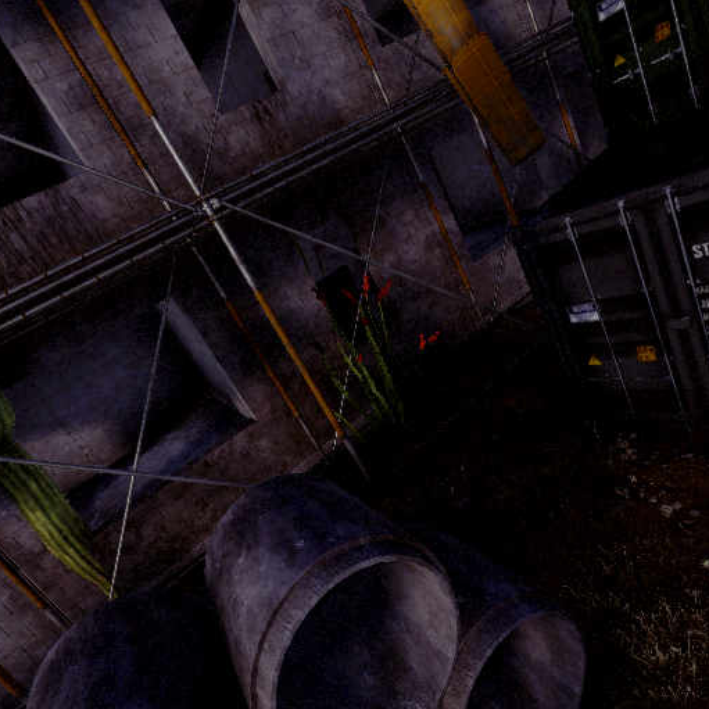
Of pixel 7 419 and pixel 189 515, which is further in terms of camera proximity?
pixel 189 515

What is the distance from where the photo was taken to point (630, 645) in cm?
315

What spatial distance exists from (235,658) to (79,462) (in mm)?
12620

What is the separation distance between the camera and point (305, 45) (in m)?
6.90

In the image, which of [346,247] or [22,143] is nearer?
[22,143]

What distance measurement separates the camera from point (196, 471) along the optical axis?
6328 mm

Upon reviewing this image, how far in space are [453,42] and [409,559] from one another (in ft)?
15.0

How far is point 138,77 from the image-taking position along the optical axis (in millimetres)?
5794

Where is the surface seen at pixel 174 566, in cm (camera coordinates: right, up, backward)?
(-262, -307, -622)

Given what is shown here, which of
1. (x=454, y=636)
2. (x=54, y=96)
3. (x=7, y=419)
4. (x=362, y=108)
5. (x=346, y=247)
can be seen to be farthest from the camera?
(x=346, y=247)

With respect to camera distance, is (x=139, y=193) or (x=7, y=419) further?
(x=139, y=193)

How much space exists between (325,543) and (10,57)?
9346 millimetres

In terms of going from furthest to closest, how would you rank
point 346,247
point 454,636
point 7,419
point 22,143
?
point 346,247, point 7,419, point 22,143, point 454,636

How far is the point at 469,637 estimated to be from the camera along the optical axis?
262cm

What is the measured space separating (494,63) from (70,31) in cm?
509

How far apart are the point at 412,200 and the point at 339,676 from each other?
23.4ft

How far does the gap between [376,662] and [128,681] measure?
4.87 ft

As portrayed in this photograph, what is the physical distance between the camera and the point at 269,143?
6.68 metres

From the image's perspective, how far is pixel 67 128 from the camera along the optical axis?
543cm

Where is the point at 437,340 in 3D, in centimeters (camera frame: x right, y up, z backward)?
(153, 25, -836)

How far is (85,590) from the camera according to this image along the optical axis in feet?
18.7

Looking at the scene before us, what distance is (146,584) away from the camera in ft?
19.9

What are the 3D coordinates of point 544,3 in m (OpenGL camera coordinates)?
(3.81, 7.07, -9.32)
